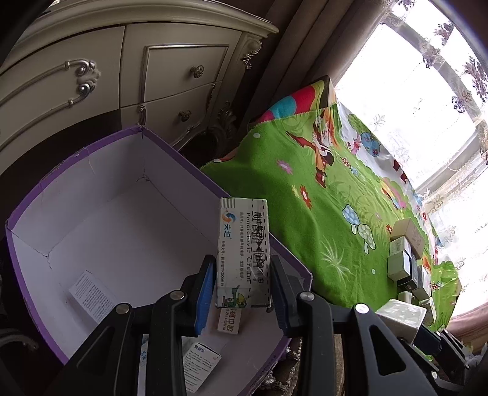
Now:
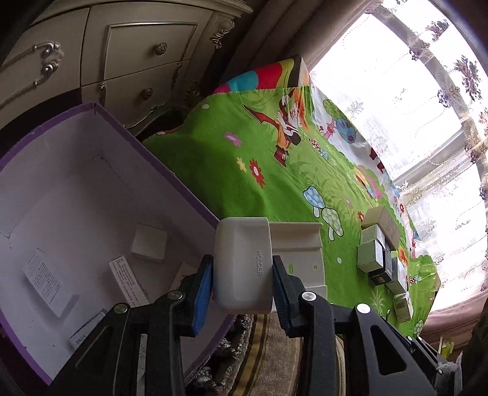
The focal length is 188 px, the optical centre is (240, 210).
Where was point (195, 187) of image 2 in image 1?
hidden
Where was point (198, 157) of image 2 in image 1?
[259, 185]
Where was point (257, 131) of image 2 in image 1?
[301, 156]
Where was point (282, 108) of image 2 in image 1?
[315, 130]
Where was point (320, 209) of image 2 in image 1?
[356, 226]
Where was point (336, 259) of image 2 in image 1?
[371, 270]
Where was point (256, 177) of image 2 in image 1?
[306, 201]
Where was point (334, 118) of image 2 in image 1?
[359, 132]
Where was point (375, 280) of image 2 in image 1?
[403, 287]
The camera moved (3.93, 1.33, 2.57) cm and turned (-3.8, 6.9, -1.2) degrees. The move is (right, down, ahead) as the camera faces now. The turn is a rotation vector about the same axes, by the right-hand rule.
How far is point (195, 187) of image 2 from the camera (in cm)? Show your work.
In image 1: hidden, so can't triangulate
Depth by eye: about 18.2 cm
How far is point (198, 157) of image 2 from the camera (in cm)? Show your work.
In image 1: (259, 185)
Lens distortion: small
Without the rotation = (259, 185) rotated by (3.8, -6.9, 1.2) degrees = (237, 172)
Parallax in x = 237 - 198 = 39 px
Pixels from centre = 237 - 240 = -3 px
Depth = (focal length * move right - pixels from centre * move ahead) / parallax = (188 * 3.93 - (-3) * 2.57) / 39 = (738.84 - (-7.71)) / 39 = 746.55 / 39 = 19.1 cm
